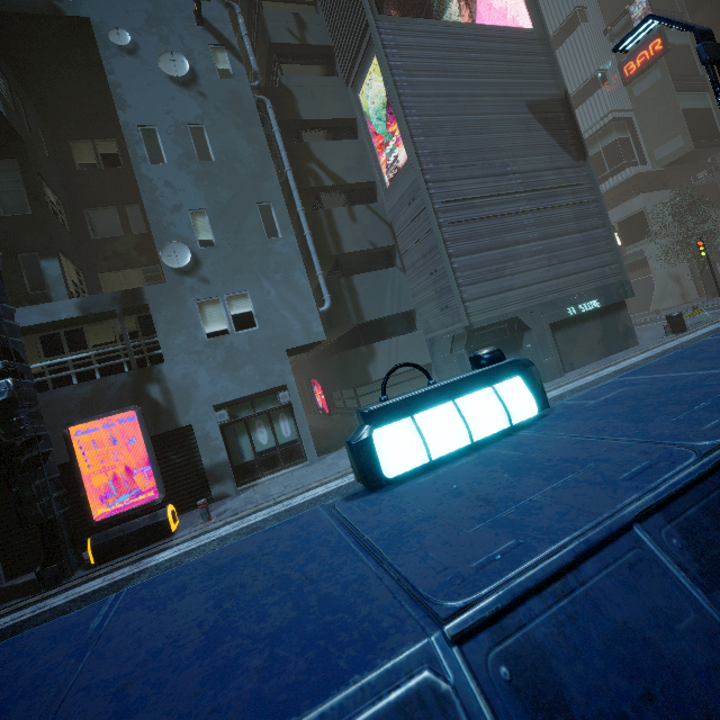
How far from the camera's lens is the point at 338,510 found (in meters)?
1.78

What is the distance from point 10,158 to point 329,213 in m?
10.7

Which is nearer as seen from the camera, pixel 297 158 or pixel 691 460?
pixel 691 460

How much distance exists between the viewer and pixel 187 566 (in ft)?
5.42

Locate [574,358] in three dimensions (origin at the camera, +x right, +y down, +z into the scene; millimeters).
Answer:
(8967, -71, 15062)

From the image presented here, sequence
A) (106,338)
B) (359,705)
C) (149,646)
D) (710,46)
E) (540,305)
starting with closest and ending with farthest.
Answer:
(359,705)
(149,646)
(710,46)
(106,338)
(540,305)

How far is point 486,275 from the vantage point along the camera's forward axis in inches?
542

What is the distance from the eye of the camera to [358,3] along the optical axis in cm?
1377

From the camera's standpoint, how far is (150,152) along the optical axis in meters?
11.8

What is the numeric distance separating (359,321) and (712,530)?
558 inches

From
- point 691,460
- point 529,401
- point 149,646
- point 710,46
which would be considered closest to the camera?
point 149,646

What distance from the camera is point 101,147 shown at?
1544 centimetres

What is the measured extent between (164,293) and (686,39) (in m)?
48.8

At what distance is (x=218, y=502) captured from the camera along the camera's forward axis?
10.9 metres

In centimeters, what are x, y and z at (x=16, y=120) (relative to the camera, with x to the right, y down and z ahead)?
(-1112, -774, 1165)

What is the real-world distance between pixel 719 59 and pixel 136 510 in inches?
561

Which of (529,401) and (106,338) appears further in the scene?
(106,338)

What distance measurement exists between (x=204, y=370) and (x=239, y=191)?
20.7 feet

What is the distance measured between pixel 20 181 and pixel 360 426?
633 inches

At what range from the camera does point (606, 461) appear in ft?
4.68

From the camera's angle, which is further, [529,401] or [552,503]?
[529,401]

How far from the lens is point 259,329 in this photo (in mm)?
12141

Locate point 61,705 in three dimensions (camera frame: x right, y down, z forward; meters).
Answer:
(-0.80, 0.93, 0.97)
